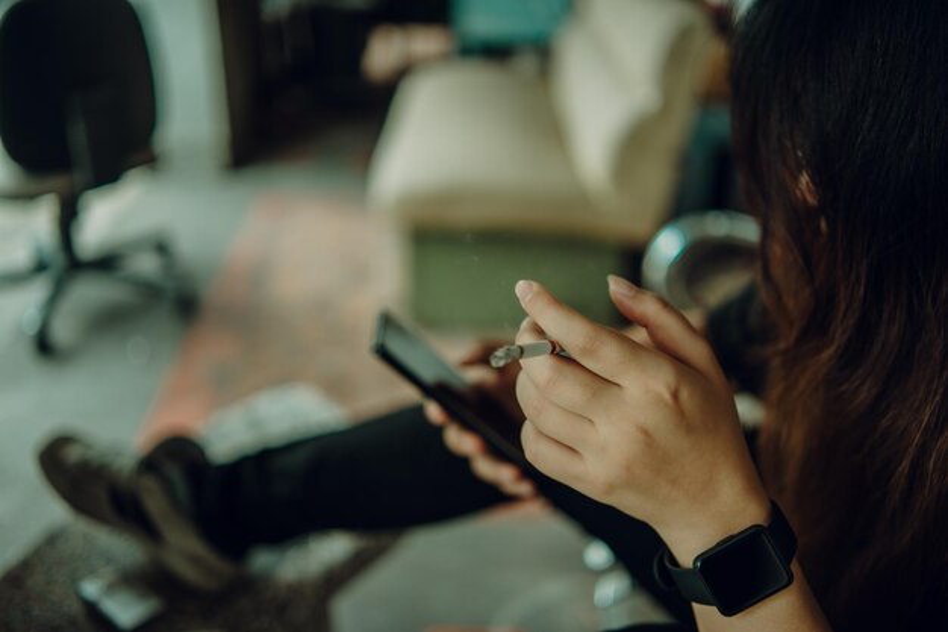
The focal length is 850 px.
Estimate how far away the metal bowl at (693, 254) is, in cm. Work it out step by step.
Edges: (641, 261), (757, 260)
Physical span ≈ 21.5 cm
Span in the image = sqrt((757 - 641)^2 + (261 - 260)^2) = 116 px
Distance from the camera = focal length * physical span / span in the image = 850 * 21.5 / 116 = 157.5 cm
